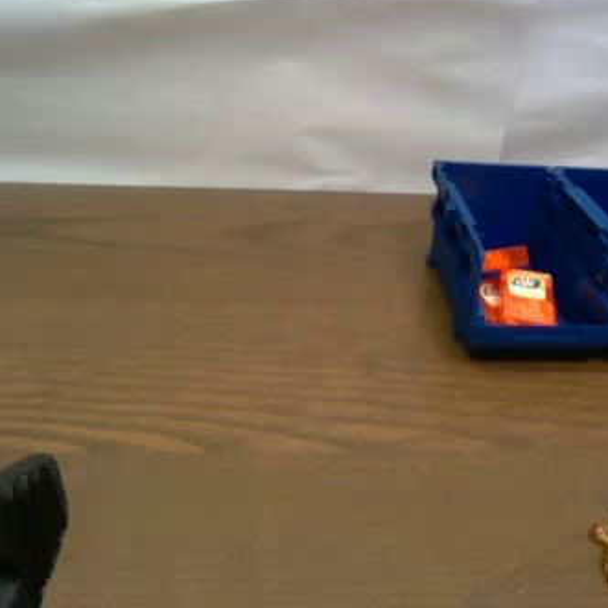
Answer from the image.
Operator: Is the orange box @ (526, 286) narrow enough for the fingers, given they open to 2 centimetres? Return JSON.
Robot: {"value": false}
Operator: Is it left or right that the orange box @ (526, 286) needs to move in order to be horizontally centred in the image? Return JSON.
Robot: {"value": "left"}
